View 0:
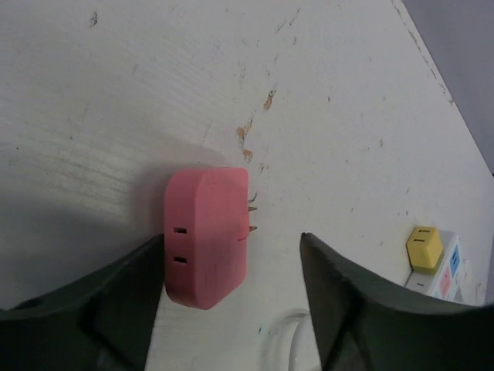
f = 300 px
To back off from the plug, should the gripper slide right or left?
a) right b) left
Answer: a
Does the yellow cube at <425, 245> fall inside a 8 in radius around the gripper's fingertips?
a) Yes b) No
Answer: b
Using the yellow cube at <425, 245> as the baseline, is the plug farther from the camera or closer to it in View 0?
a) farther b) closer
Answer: b
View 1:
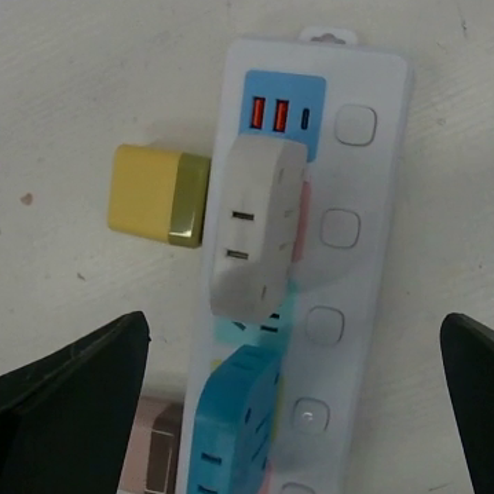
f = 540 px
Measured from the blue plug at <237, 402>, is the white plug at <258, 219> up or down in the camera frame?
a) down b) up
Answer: b
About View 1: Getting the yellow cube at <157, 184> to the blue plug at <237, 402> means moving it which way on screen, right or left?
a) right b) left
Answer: a
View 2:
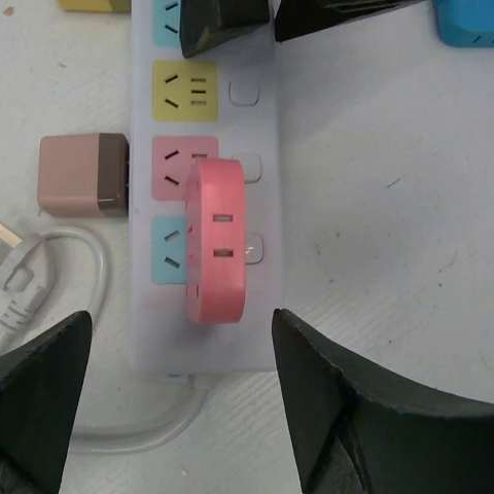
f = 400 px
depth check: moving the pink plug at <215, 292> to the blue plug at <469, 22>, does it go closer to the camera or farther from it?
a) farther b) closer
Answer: a
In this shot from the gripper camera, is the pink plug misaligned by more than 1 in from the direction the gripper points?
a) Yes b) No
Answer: b
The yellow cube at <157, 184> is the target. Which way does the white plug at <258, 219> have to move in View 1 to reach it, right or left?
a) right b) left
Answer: b
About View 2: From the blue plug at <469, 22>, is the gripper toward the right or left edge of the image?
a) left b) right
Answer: a
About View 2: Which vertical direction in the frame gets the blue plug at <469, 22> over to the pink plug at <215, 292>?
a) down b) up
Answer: a
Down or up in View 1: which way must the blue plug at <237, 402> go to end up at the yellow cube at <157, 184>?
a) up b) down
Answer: a
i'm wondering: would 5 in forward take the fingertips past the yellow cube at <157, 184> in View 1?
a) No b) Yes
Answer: b
